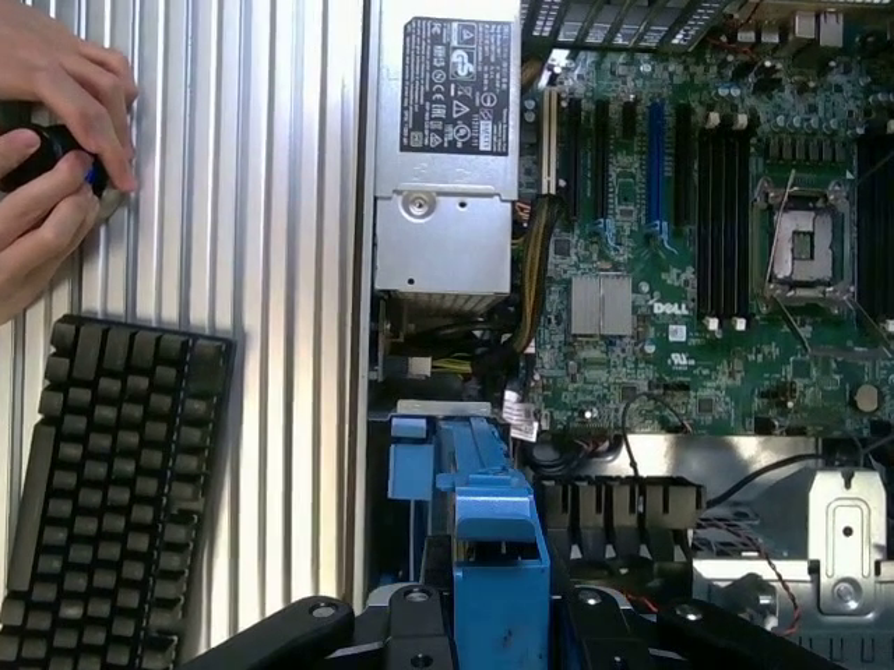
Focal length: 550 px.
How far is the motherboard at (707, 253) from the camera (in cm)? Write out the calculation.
Actual span ≈ 28.7 cm
Endpoints: (707, 48), (707, 433)
Span in the image = 433 - 48 = 385 px
Depth = focal length · actual span / span in the image = 550 · 28.7 / 385 = 41.0 cm
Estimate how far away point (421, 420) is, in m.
0.260
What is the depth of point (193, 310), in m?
0.412
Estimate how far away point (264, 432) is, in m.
0.414
